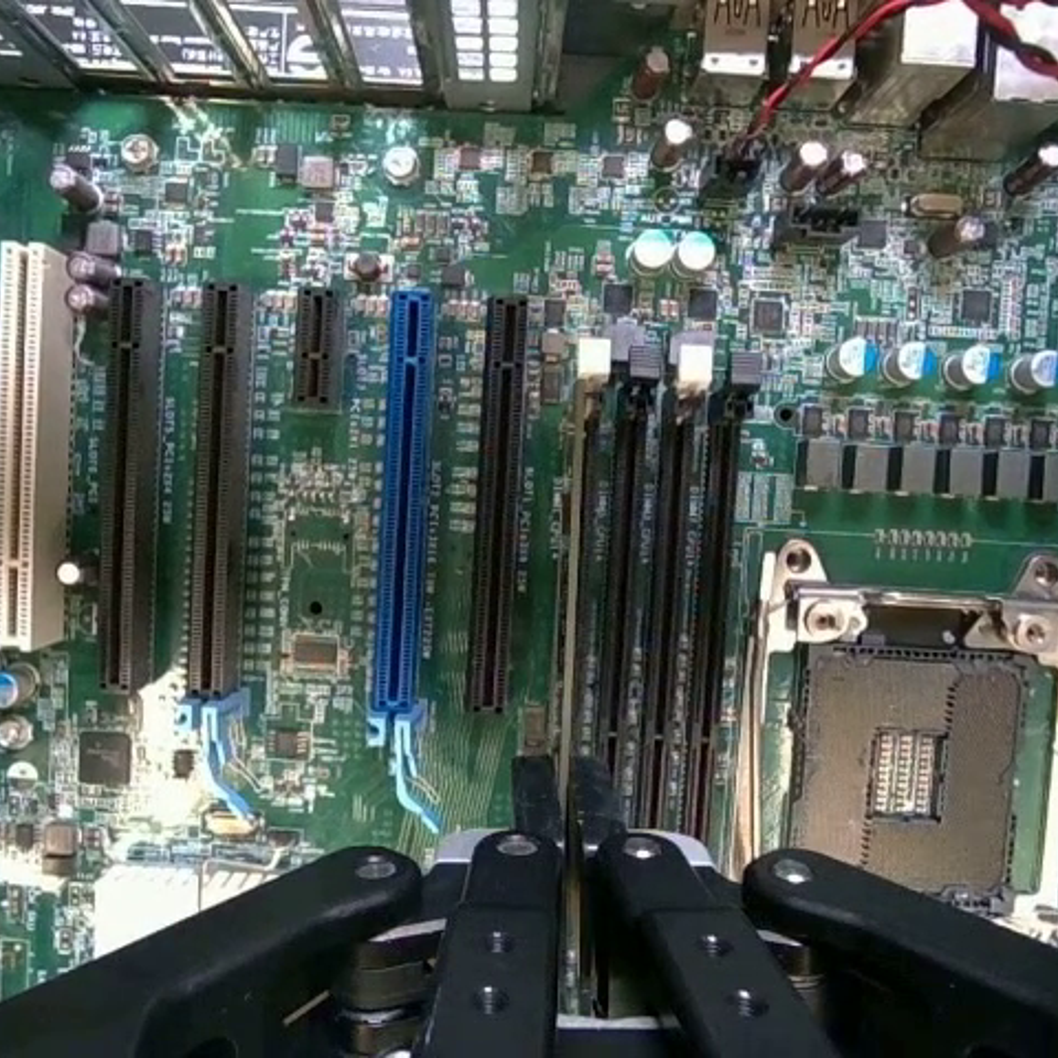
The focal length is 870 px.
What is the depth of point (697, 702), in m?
0.192
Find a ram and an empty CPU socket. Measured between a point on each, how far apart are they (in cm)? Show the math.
Ram: at (569, 571), depth ≈ 18.7 cm
Empty CPU socket: at (913, 761), depth ≈ 19.4 cm
Gap in the image plane ≈ 8.9 cm
Depth gap = 19.4 - 18.7 = 0.7 cm
Distance = √(gap in the image plane² + depth gap²) = √(8.9² + 0.7²) = 8.9 cm
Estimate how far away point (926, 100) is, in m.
0.174
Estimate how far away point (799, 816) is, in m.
0.194
